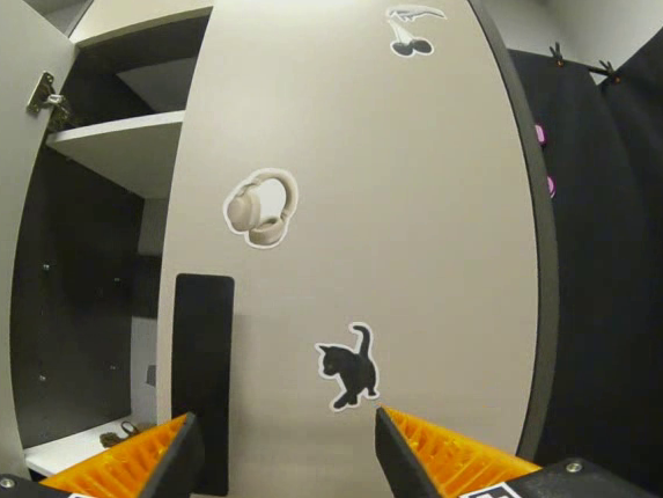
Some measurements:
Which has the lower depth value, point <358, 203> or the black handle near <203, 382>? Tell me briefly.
The black handle near <203, 382>, by the look of it.
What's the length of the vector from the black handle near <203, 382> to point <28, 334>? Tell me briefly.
roughly 11.9 in
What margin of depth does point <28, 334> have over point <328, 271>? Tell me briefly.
2.7 in, approximately.
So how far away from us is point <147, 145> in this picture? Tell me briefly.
Approximately 15.1 in.
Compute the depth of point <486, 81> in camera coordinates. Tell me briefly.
The camera is 10.6 in from point <486, 81>.
